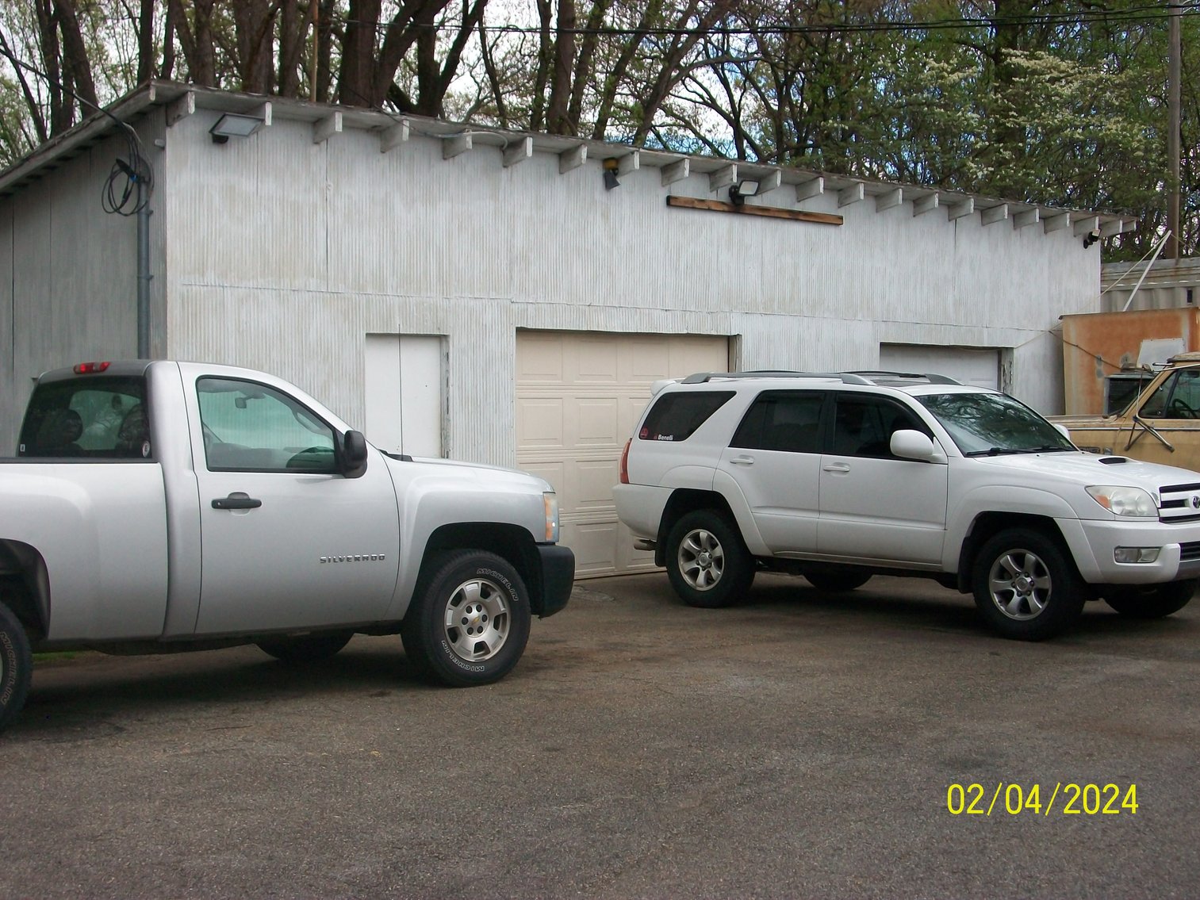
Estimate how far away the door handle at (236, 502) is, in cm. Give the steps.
Edges: (211, 501), (261, 501)
True size ≈ 25.2 cm
Size in the image = 261 - 211 = 50 px
Focal length ≈ 1840 px
Distance = focal length · true size / size in the image = 1840 · 25.2 / 50 = 927.4 cm
